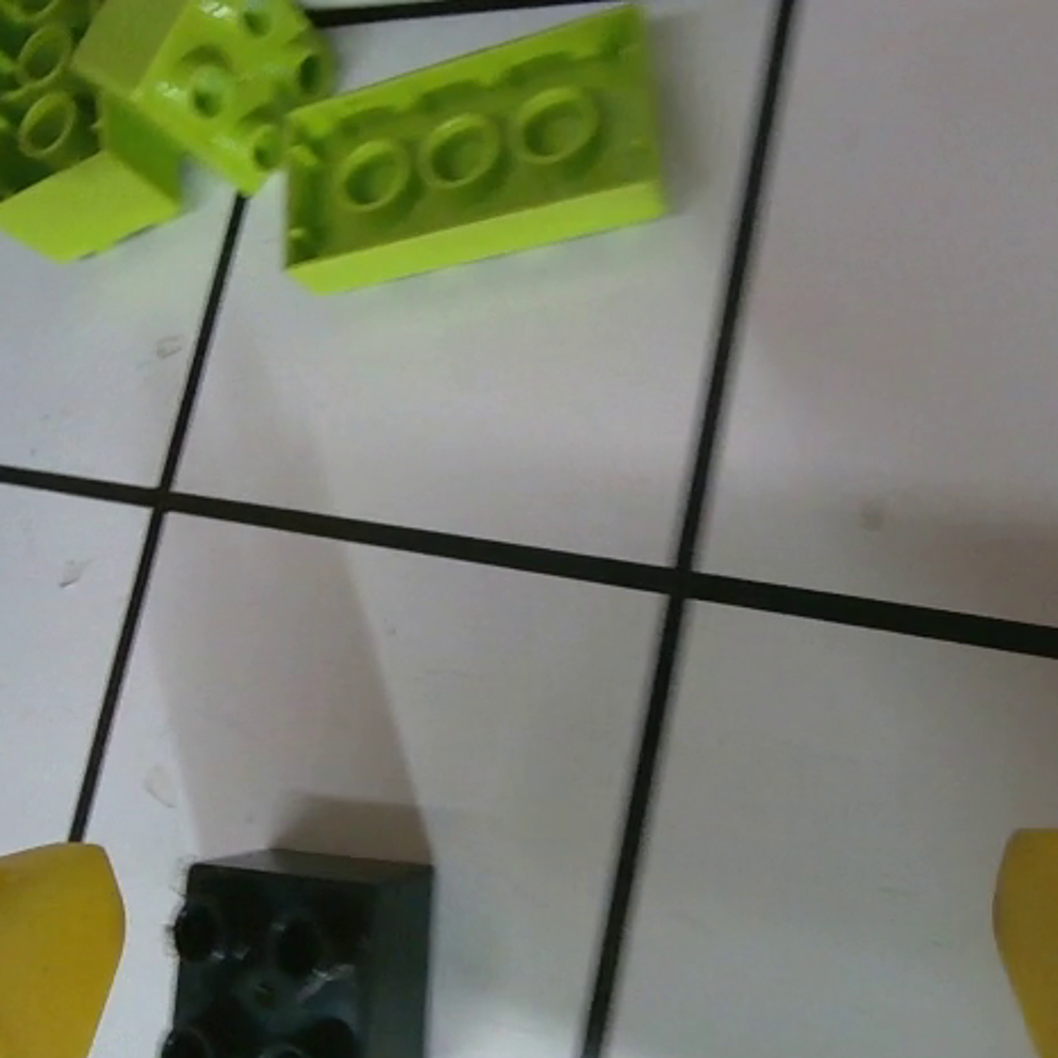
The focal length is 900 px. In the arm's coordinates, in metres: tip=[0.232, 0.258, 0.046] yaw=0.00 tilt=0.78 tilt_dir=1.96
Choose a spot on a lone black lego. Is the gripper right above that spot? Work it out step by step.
Lone black lego: at (294, 970)
Spot straight below the gripper: (642, 858)
Offset right in the image ≈ -0.041 m
Offset up in the image ≈ -0.013 m
Image right, in the arm's axes = (cos(yaw), sin(yaw)) = (cos(0.00), sin(0.00)) = (1.000, 0.000)
Image up, in the arm's axes = (-sin(yaw), cos(yaw)) = (0.000, 1.000)
Move = offset right × image right + offset up × image up = -0.041 × (1.000, 0.000) + (-0.013) × (0.000, 1.000) = (-0.041, -0.013) m
New position = tip + move = (0.232, 0.258) + (-0.041, -0.013) = (0.191, 0.245) m
Length of the move = √((-0.041)² + (-0.013)²) = 0.043 m
Lined up (within 0.02 m)? 0.043 ≥ 0.02, so no
